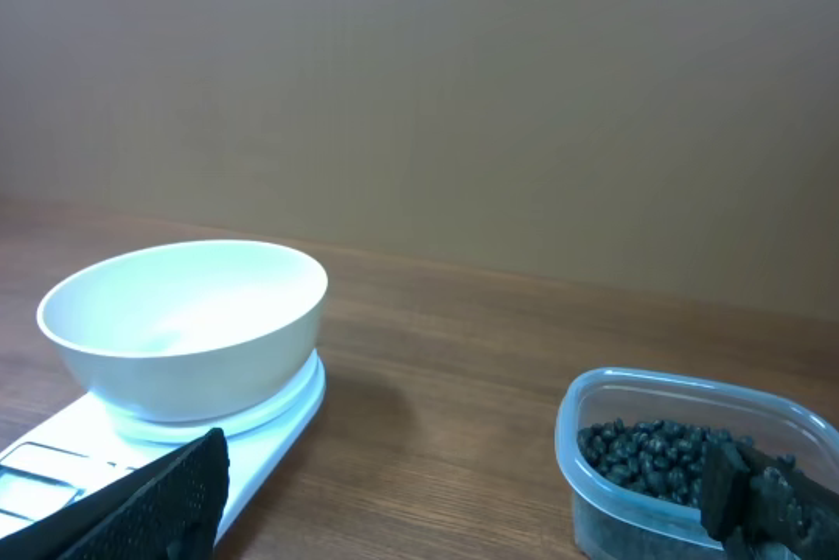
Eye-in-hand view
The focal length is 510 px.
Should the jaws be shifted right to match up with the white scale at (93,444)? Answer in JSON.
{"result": false}
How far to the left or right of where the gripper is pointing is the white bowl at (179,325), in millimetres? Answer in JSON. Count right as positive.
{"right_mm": -229}
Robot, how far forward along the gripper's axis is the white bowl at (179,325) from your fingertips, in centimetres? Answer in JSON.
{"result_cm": 26.4}
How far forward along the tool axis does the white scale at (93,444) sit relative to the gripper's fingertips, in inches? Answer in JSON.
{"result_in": 6.4}
